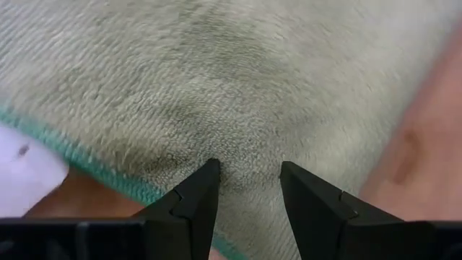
how far left right up down to get on the white tag
Give it in cm. No need to be exact.
=> Shift 8 cm left and 1 cm up.
In order to align with the teal-stitched hem, should the arm translate left or right?
=> Left.
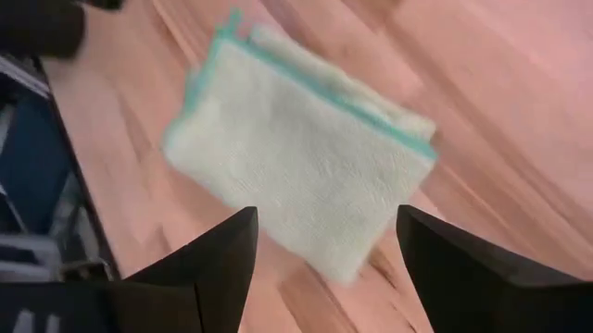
In order to align with the towel @ (284, 139), should the arm translate left or right?
=> Left.
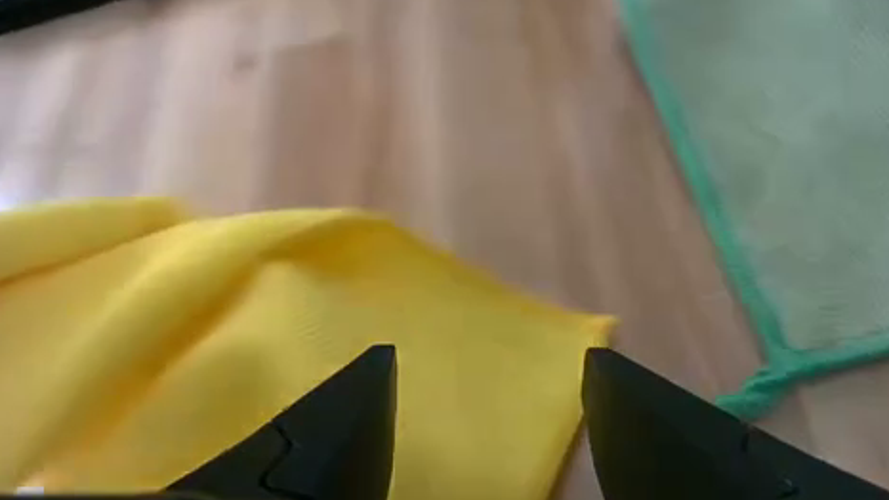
In order to align with the cloth @ (842, 52), should the arm translate left or right?
=> Right.
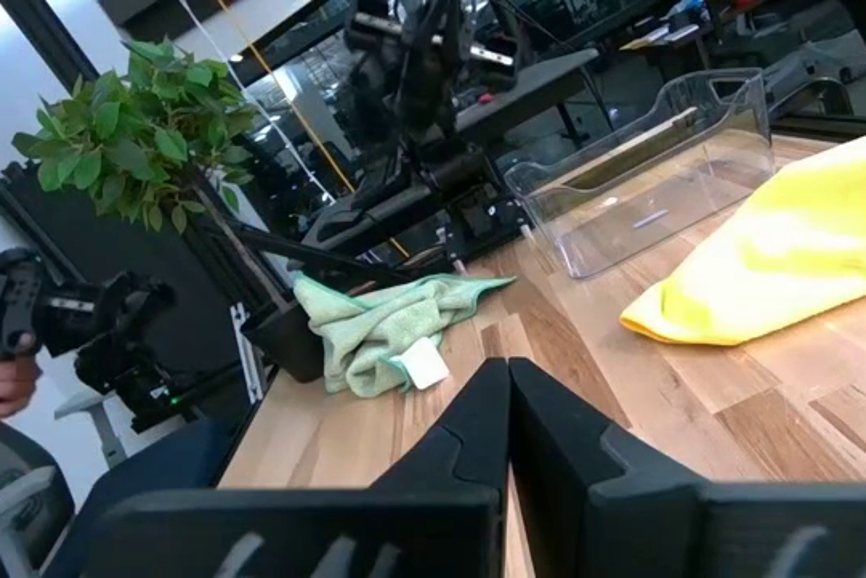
In order to align with the bright yellow microfiber towel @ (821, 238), should the arm translate left or right?
=> Right.
